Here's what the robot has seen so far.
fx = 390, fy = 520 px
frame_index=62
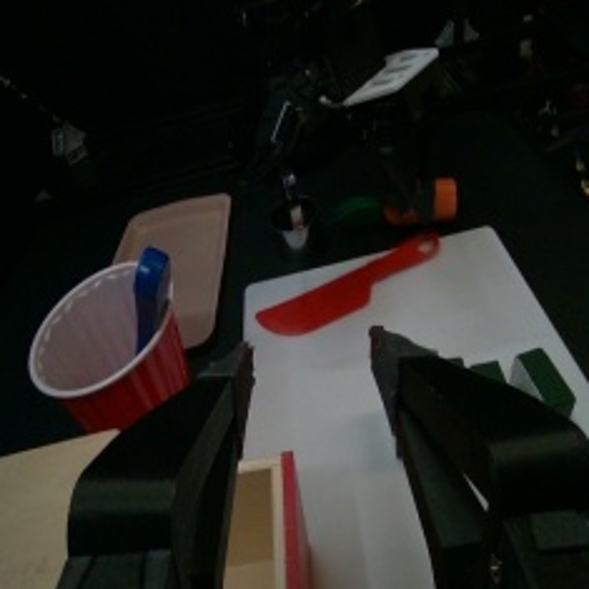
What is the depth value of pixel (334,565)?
23.2 cm
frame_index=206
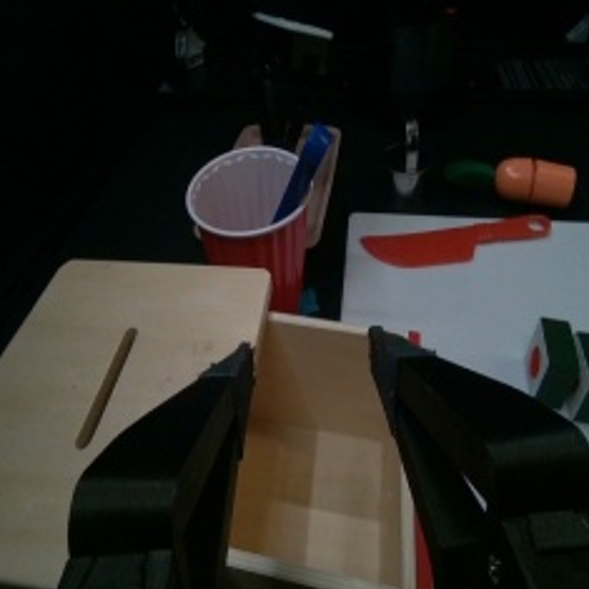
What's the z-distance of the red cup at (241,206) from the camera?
33.2 cm
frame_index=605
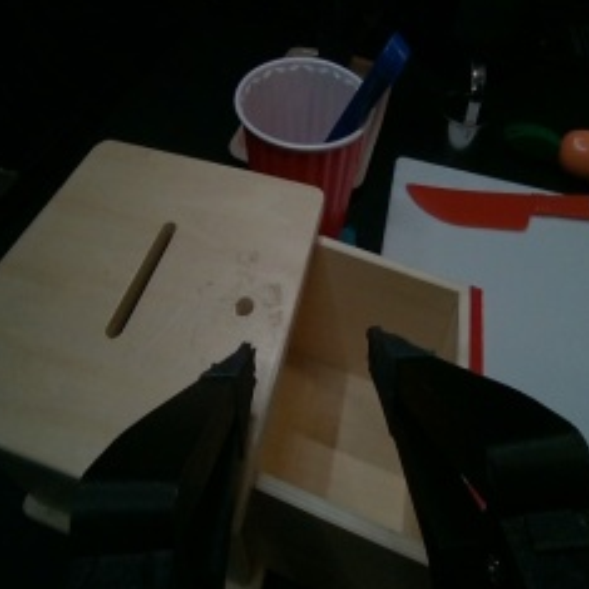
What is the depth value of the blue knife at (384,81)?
20.3 cm
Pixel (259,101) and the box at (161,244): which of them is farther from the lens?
pixel (259,101)
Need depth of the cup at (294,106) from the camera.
29.9 cm
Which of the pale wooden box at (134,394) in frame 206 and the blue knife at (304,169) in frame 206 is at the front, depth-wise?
the pale wooden box
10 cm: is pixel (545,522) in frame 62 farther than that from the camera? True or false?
false
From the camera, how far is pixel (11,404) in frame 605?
14.7 cm
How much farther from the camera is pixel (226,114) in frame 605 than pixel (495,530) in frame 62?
36.0 cm
